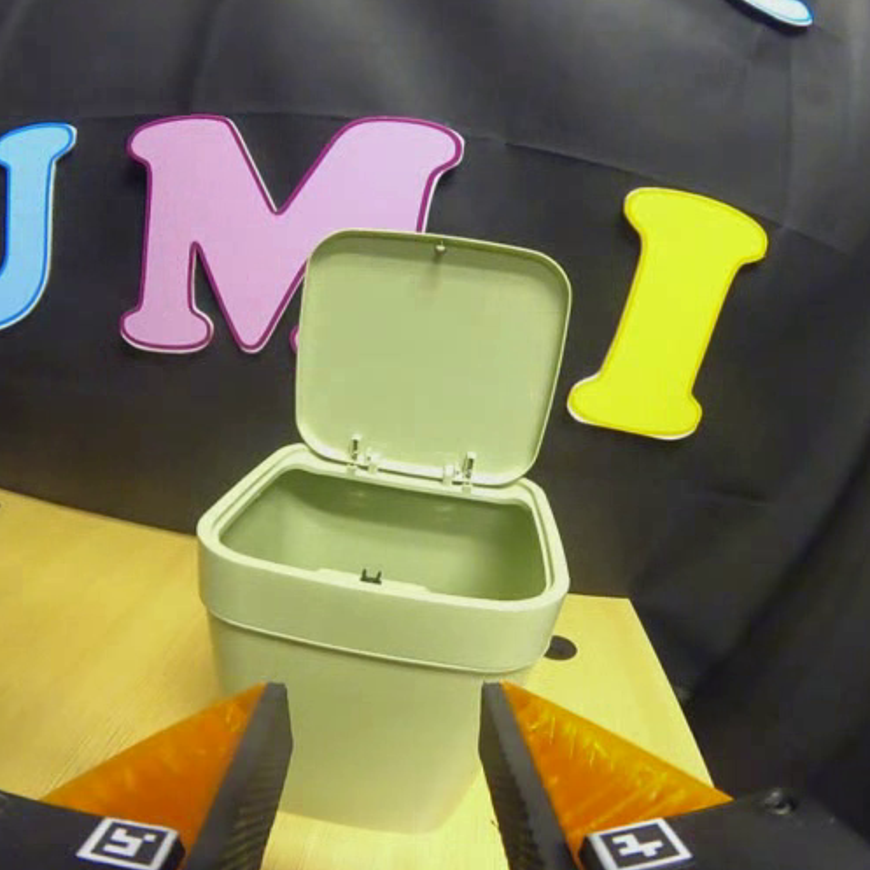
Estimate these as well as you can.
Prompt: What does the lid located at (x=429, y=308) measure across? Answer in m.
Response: Roughly 0.188m

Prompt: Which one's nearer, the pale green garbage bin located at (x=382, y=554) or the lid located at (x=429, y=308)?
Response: The lid

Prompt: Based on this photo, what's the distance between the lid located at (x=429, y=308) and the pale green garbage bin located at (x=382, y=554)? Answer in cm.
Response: Roughly 23.9cm

